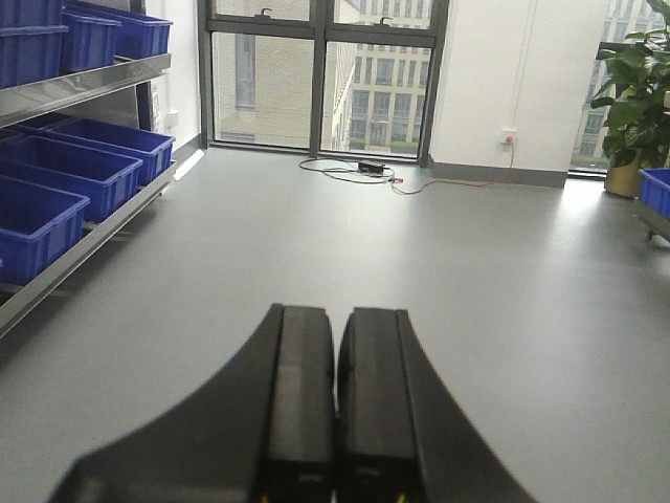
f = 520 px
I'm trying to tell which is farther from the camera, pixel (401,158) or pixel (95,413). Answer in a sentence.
Between pixel (95,413) and pixel (401,158), the one that lies farther from the camera is pixel (401,158).
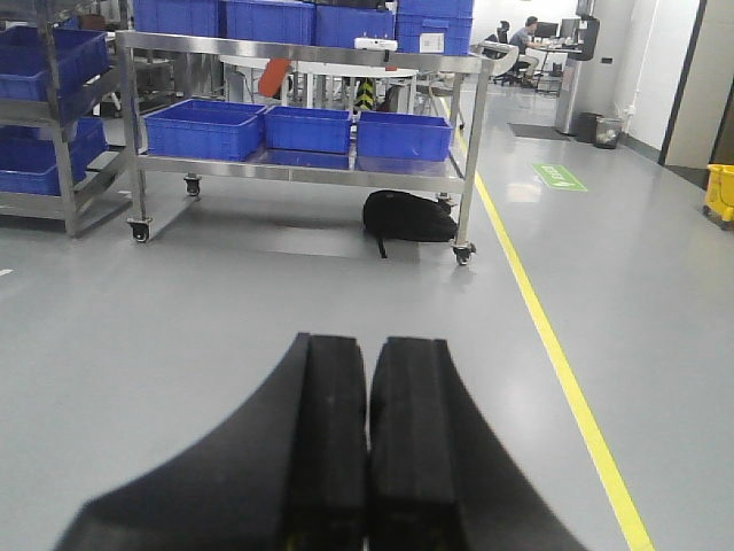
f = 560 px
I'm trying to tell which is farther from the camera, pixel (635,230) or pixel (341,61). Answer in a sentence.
Between pixel (341,61) and pixel (635,230), the one that lies farther from the camera is pixel (635,230).
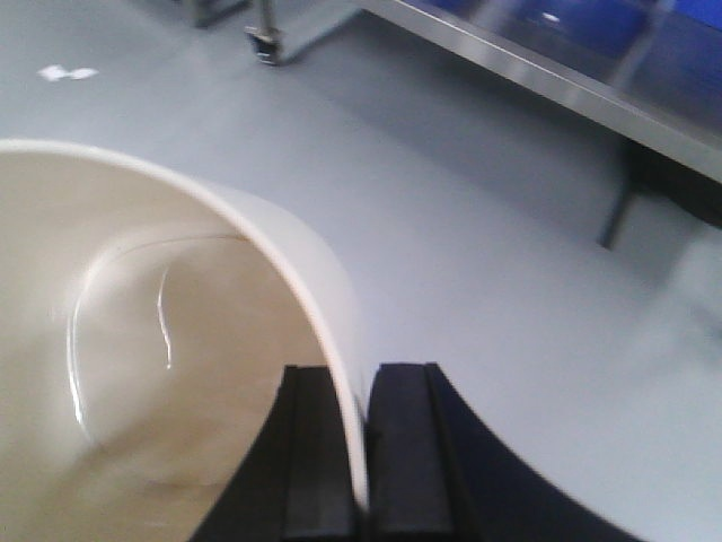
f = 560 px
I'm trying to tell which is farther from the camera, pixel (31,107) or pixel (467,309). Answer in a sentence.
Between pixel (467,309) and pixel (31,107), the one that lies farther from the camera is pixel (31,107).
